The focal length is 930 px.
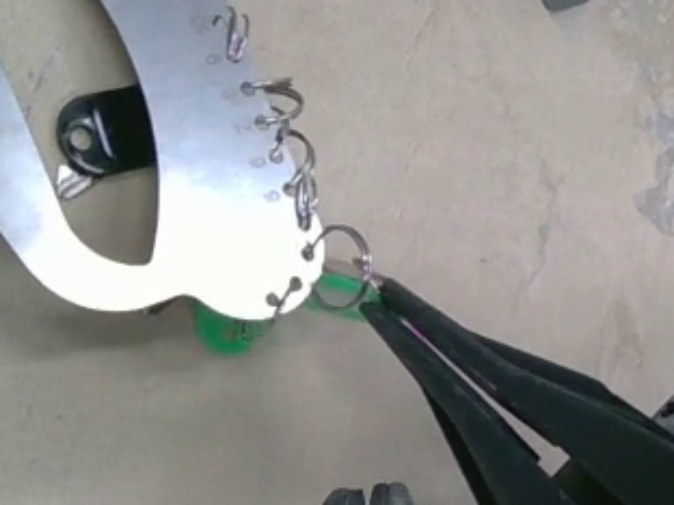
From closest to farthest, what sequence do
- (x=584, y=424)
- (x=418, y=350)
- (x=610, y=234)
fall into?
(x=584, y=424), (x=418, y=350), (x=610, y=234)

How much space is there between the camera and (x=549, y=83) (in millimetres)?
377

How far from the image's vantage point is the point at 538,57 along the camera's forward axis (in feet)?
1.227

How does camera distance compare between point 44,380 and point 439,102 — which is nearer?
point 44,380

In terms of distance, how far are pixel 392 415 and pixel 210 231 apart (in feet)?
0.351

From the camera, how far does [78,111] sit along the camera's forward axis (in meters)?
0.258

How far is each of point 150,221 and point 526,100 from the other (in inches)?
6.71

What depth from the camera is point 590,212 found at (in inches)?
15.31

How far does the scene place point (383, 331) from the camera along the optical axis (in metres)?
0.238

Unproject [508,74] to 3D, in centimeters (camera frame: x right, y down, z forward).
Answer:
(6.7, -6.8, 36.3)

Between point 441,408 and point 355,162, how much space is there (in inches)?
4.38

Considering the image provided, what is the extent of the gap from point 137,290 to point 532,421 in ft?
0.334

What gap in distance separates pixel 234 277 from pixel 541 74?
18.5cm

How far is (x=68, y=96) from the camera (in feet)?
0.848

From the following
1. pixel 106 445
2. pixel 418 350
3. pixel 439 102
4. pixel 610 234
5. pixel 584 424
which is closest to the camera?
pixel 584 424

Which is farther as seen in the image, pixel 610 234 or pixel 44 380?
pixel 610 234

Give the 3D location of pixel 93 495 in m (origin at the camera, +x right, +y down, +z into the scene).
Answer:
(-0.065, 0.066, 0.253)

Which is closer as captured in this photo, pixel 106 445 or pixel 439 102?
pixel 106 445

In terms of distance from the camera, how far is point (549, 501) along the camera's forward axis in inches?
8.07

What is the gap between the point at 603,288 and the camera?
0.392 metres

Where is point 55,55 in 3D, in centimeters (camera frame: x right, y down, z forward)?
(-7.3, -5.1, 25.7)

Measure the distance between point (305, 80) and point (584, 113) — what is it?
0.469 feet

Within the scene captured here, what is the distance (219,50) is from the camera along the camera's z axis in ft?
0.858
